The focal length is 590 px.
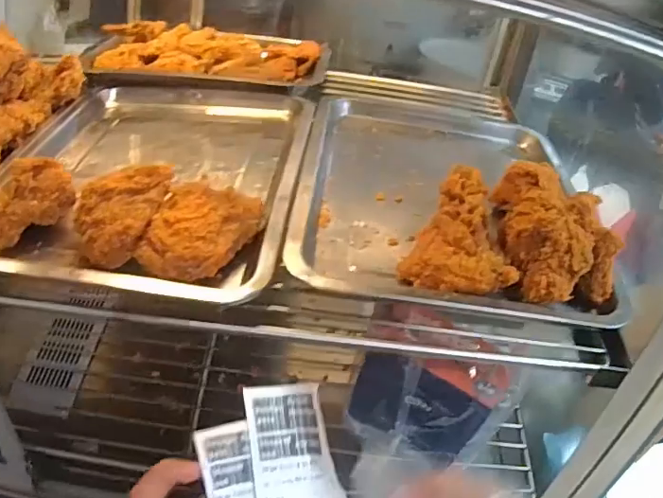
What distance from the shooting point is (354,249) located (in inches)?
17.61

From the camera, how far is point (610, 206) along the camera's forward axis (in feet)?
2.653

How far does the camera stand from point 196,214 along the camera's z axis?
401 mm

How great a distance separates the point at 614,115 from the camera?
1.296m

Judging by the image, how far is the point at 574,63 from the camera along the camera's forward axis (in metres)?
1.824

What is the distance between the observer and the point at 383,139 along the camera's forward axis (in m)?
0.608
